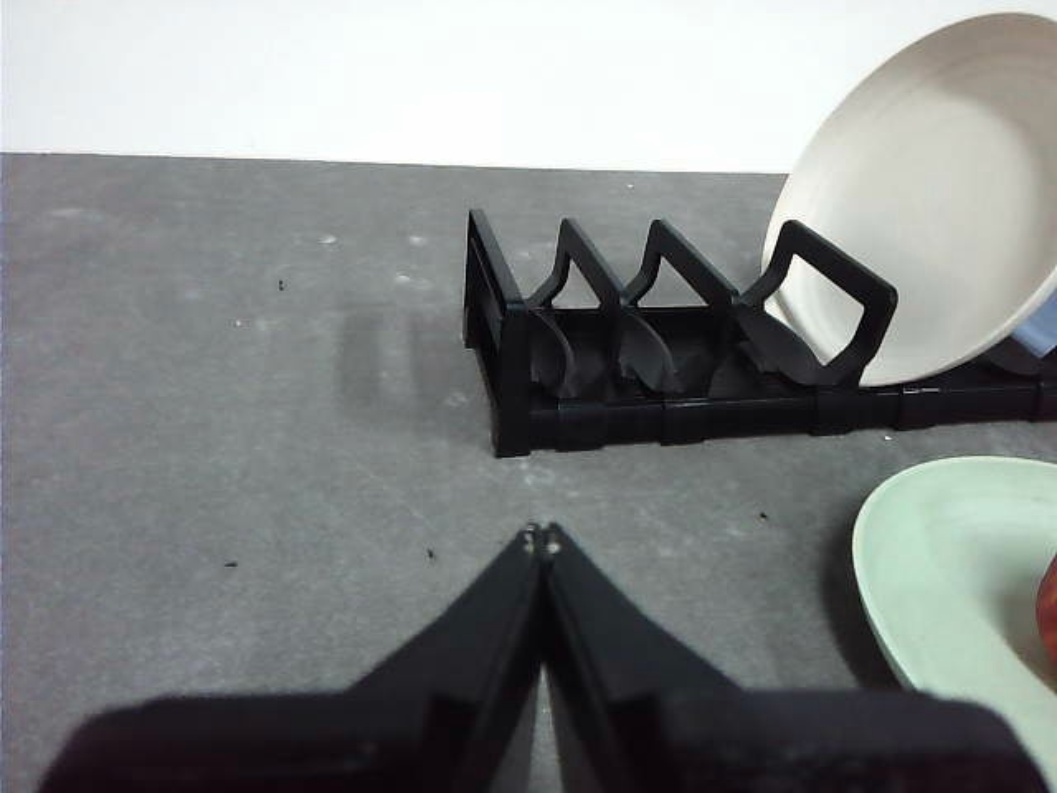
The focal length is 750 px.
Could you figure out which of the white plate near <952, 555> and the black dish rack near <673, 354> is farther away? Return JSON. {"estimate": "black dish rack"}
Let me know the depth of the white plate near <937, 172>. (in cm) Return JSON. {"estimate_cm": 40.7}
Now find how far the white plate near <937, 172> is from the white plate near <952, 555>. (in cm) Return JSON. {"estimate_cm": 21.5}
